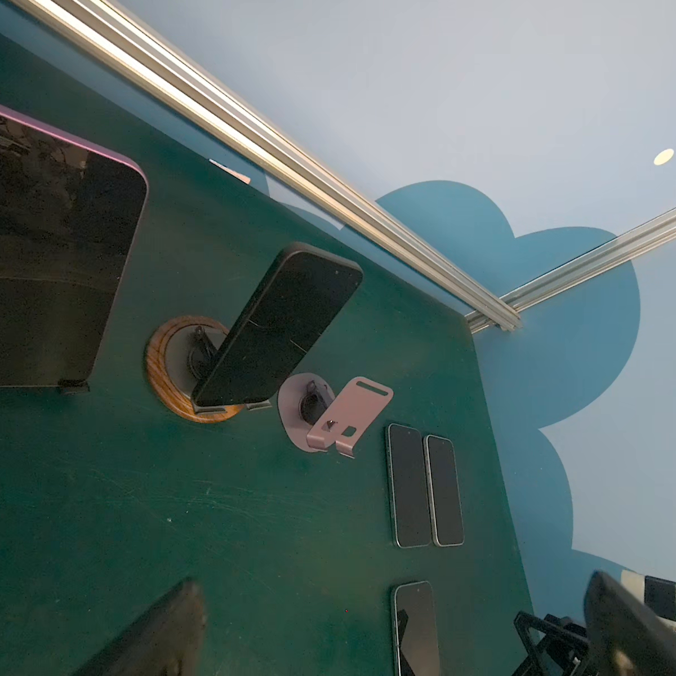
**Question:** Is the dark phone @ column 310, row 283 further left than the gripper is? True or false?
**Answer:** true

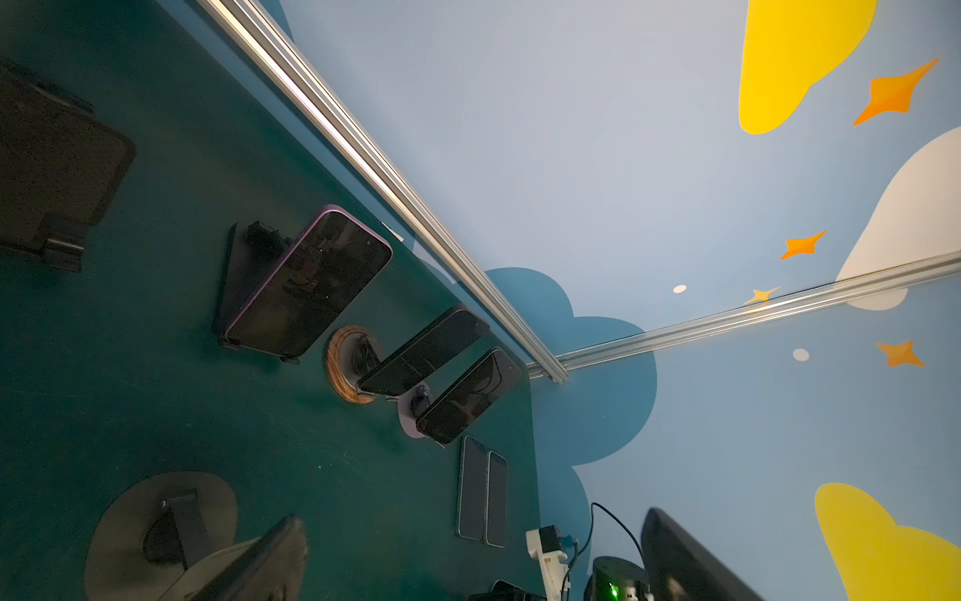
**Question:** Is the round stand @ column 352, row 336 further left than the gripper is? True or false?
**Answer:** true

